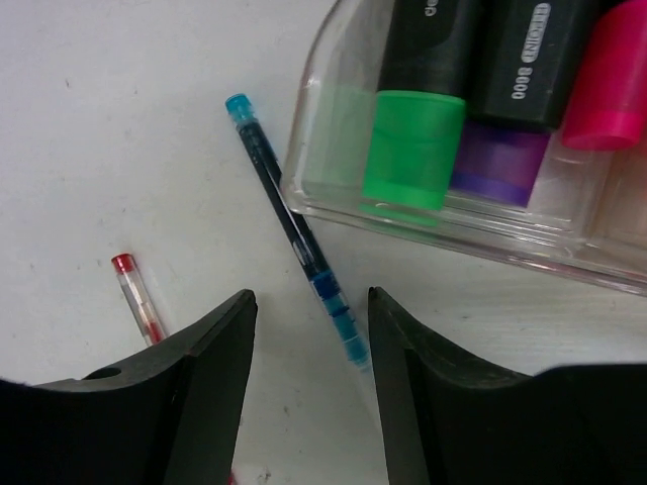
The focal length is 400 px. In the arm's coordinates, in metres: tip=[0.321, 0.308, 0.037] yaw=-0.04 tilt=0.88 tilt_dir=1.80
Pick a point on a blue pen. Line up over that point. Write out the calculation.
Blue pen: at (313, 262)
Going straight down, the gripper lands at: (317, 294)
Offset right in the image: about -0.001 m
Offset up in the image: about 0.013 m
Image right, in the arm's axes = (cos(yaw), sin(yaw)) = (cos(-0.04), sin(-0.04)) = (0.999, -0.040)
Image up, in the arm's axes = (-sin(yaw), cos(yaw)) = (0.040, 0.999)
Move = offset right * image right + offset up * image up = -0.001 * (0.999, -0.040) + 0.013 * (0.040, 0.999) = (0.000, 0.013) m
Target = tip + move = (0.321, 0.308) + (0.000, 0.013) = (0.321, 0.321) m
Length of the move = sqrt(0.000^2 + 0.013^2) = 0.013 m
Lined up before the move (within 0.02 m)? 0.013 < 0.02, so yes
